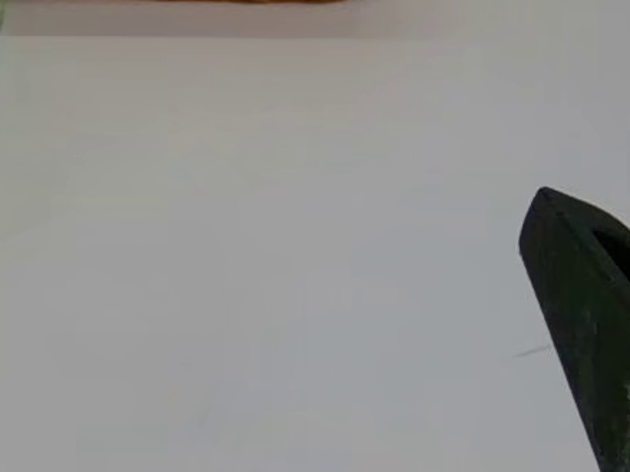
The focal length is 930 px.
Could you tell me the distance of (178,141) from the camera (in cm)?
37.5

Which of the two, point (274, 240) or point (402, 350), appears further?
point (274, 240)

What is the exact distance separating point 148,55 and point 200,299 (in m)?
0.167

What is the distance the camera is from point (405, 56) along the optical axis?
45.2cm

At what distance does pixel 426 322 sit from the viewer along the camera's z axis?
1.022 feet

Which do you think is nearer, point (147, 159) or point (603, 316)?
point (603, 316)

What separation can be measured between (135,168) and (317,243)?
7.8 cm

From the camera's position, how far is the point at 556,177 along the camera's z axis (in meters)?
0.387

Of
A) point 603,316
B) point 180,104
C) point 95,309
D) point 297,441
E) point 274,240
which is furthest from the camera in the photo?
point 180,104

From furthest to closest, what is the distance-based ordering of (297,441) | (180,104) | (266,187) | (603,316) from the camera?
(180,104), (266,187), (297,441), (603,316)

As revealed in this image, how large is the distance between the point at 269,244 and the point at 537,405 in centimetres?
10.0

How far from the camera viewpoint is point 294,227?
34.0 centimetres

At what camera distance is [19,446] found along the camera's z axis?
0.246 m

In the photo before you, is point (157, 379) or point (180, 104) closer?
point (157, 379)

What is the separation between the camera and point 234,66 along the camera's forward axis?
429mm

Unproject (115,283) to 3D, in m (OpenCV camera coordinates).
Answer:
(-0.066, 0.016, 0.305)

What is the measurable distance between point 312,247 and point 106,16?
19.6 cm

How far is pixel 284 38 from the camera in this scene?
45.4cm

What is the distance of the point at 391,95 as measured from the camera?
0.422m

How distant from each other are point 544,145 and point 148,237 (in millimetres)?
169

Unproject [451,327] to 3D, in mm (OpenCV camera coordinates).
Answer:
(41, 29, 311)

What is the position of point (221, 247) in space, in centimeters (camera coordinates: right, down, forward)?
(-3.3, 0.4, 32.6)

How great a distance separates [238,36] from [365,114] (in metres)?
0.085
